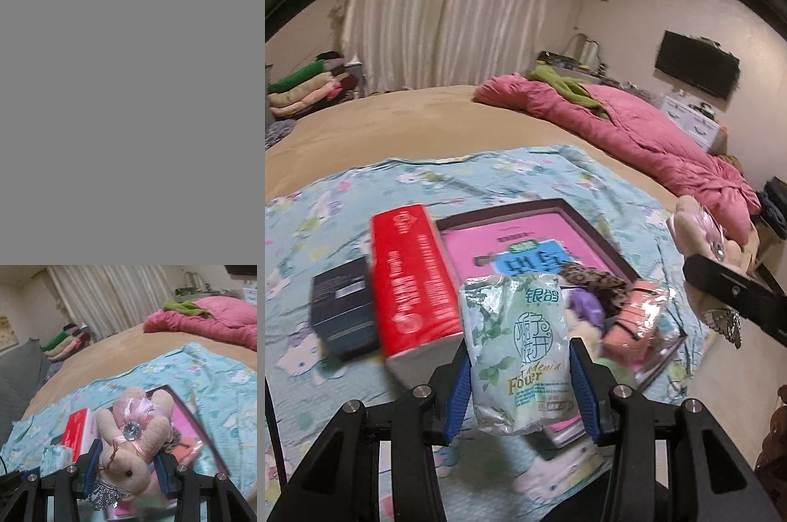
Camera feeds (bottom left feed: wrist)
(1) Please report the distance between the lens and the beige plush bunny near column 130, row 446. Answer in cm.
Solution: I'd estimate 9.8 centimetres.
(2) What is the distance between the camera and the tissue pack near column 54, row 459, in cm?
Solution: It's about 15.3 centimetres away.
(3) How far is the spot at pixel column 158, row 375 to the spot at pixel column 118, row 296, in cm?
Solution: ~264.3 centimetres
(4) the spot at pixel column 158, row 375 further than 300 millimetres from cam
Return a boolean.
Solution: true
